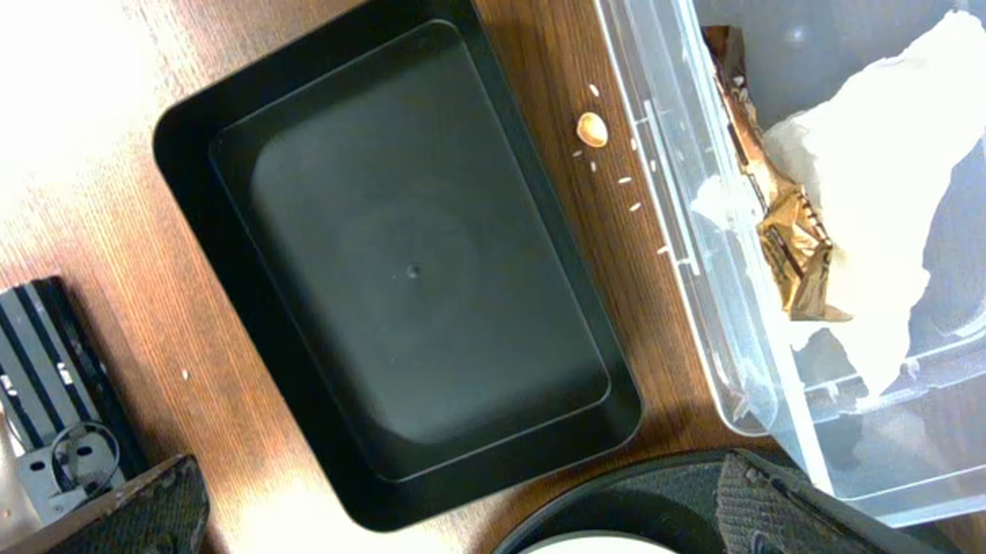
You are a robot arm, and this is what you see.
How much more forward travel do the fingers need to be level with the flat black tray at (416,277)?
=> 0.226 m
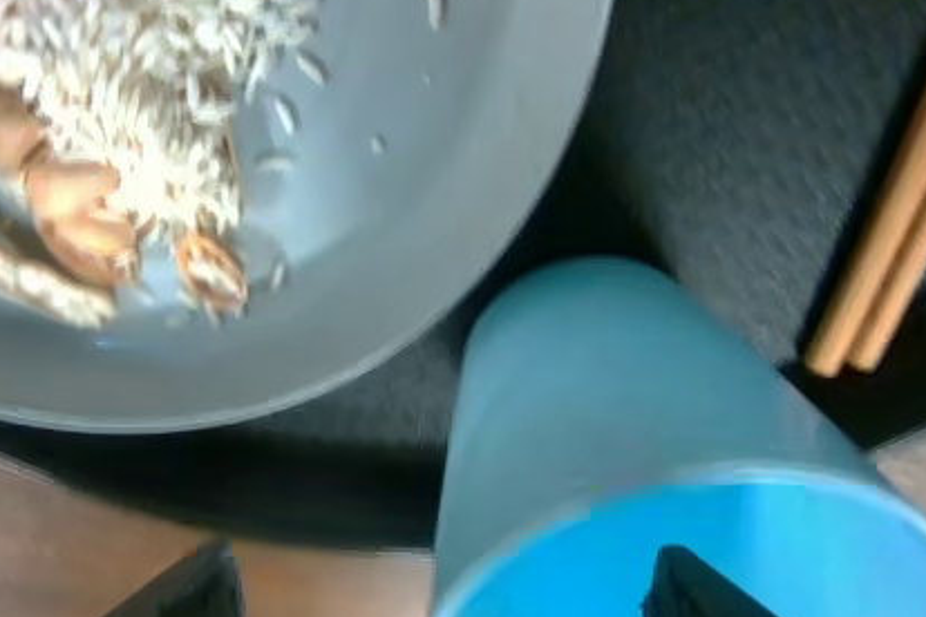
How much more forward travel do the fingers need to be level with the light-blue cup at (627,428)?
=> 0.008 m
